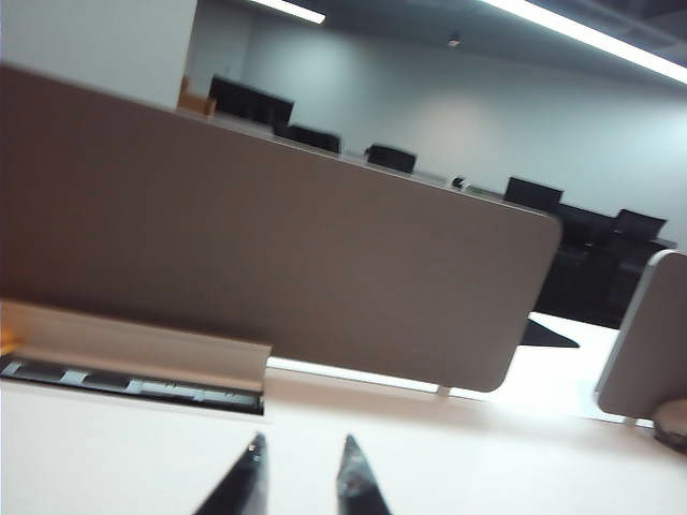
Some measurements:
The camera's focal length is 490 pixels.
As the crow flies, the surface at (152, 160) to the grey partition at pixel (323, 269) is 277 millimeters.
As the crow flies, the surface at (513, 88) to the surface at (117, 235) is 4885 millimeters.
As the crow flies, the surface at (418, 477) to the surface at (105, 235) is 515 millimeters.
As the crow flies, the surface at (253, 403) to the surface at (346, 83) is 4992 millimeters.
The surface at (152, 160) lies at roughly 643 millimeters from the camera.
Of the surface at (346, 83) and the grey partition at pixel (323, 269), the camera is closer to the grey partition at pixel (323, 269).
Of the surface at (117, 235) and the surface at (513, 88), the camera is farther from the surface at (513, 88).
